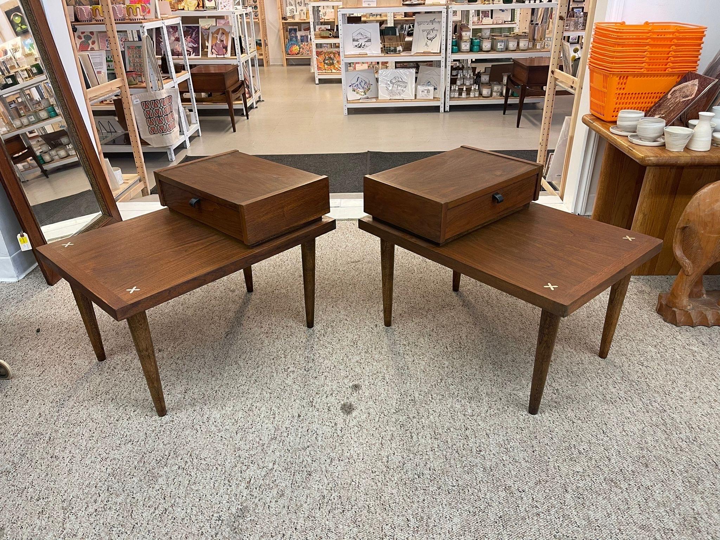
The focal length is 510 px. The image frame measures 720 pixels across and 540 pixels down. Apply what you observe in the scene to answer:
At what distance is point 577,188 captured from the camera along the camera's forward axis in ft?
9.85

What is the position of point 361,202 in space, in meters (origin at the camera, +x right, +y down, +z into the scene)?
(0.01, -0.45, 3.44)

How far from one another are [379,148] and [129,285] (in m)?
3.61

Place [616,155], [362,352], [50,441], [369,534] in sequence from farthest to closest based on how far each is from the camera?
[616,155], [362,352], [50,441], [369,534]

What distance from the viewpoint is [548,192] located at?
3.39m

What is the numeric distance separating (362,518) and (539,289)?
2.62 feet

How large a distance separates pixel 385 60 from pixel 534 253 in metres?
4.83

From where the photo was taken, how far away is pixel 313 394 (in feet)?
6.01

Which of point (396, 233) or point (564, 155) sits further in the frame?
point (564, 155)

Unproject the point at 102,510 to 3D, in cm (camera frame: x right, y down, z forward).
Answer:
(-72, 67, 143)

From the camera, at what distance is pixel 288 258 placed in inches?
110

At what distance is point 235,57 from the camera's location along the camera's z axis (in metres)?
6.03

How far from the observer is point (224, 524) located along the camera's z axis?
1.38 metres

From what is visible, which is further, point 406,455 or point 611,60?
point 611,60

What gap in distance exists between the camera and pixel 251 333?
7.13 ft

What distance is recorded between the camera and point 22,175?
2.47m

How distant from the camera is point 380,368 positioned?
6.40 ft

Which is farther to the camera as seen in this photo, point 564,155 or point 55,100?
point 564,155

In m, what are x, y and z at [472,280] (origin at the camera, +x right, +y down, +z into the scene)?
(0.55, 0.05, 2.50)

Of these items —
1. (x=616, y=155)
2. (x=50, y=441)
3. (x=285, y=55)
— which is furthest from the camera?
(x=285, y=55)

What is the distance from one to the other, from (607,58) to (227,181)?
1.84 metres

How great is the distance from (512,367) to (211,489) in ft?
3.69

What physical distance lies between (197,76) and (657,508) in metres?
5.47
